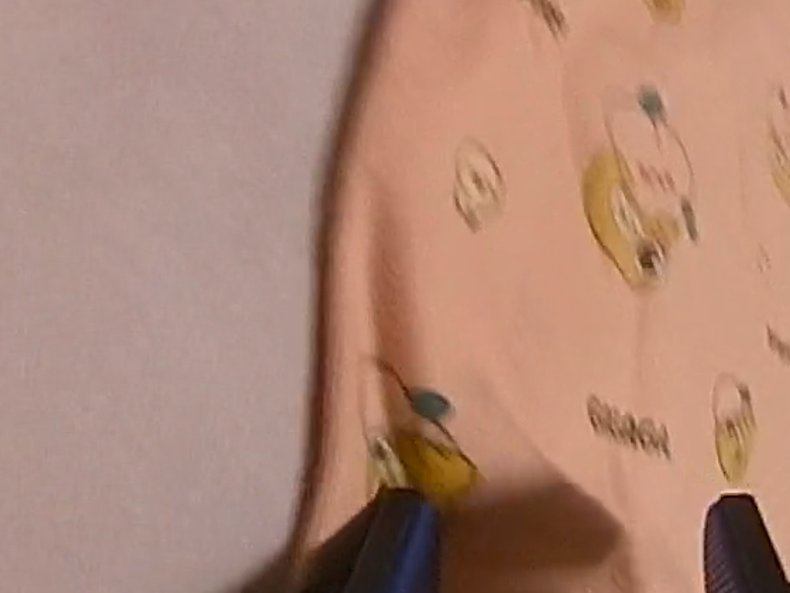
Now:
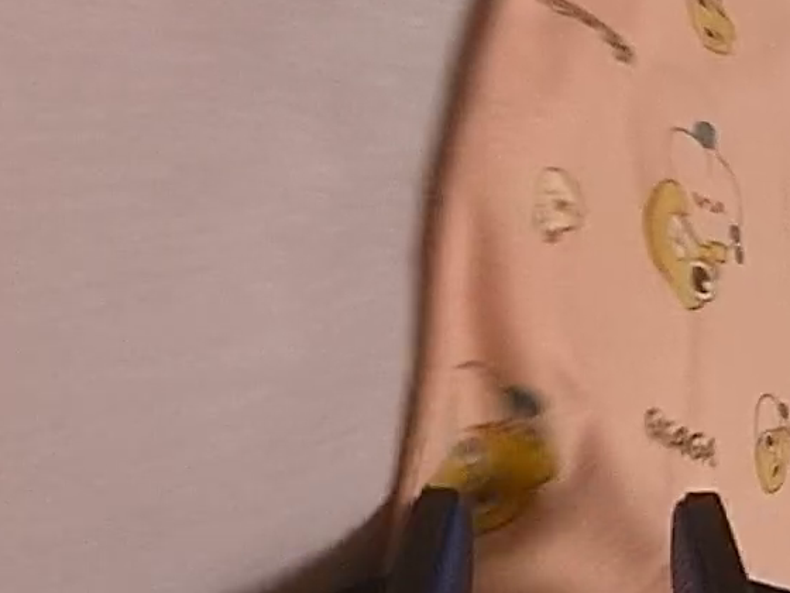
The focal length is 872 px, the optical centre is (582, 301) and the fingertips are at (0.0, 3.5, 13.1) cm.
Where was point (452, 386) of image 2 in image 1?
[359, 385]
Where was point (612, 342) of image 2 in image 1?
[547, 329]
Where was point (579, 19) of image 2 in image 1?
out of view
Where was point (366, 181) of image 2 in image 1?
[262, 164]
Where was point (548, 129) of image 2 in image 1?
[466, 101]
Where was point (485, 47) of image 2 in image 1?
[394, 14]
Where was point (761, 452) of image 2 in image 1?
[720, 438]
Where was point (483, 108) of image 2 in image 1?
[390, 80]
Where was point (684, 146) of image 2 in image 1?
[628, 117]
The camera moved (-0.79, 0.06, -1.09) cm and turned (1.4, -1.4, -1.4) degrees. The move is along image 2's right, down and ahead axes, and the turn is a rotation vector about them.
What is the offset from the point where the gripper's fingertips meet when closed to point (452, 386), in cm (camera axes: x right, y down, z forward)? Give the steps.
Match in image 1: (359, 385)
Lens distortion: small
Without the rotation = (359, 385) rotated by (-1.4, 1.4, 1.4) degrees = (379, 401)
Disparity in x = 379 - 452 = -73 px
Pixels from centre = 379 - 582 = -203 px
Depth = (focal length · move right - pixels from centre · move ahead) / disparity = (872 · (-0.79) - (-203) · (-1.09)) / (-73) = (-688.88 - 221.27) / (-73) = -910.15 / (-73) = 12.5 cm
Right of the camera = (x - centre x) · depth / focal length = (452 - 582) · 12.5 / 872 = -1.9 cm
Down from the camera = (y - centre y) · depth / focal length = (386 - 301) · 12.5 / 872 = 1.2 cm
Offset = (right, down, depth) - fingertips = (-1.9, 1.2, 12.5) - (0.0, 3.5, 13.1) = (-1.9, -2.3, -0.6) cm
Between the fingers? no
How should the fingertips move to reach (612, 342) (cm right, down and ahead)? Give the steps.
Match in image 1: (547, 329)
Lens distortion: small
Without the rotation = (547, 329) rotated by (-1.4, 1.4, 1.4) degrees = (567, 350)
Disparity in x = 567 - 612 = -45 px
Pixels from centre = 567 - 582 = -15 px
Depth = (focal length · move right - pixels from centre · move ahead) / disparity = (872 · (-0.79) - (-15) · (-1.09)) / (-45) = (-688.88 - 16.35) / (-45) = -705.23 / (-45) = 15.7 cm
Right of the camera = (x - centre x) · depth / focal length = (612 - 582) · 15.7 / 872 = 0.5 cm
Down from the camera = (y - centre y) · depth / focal length = (342 - 301) · 15.7 / 872 = 0.7 cm
Offset = (right, down, depth) - fingertips = (0.5, 0.7, 15.7) - (0.0, 3.5, 13.1) = (0.5, -2.8, 2.6) cm
Between the fingers? no
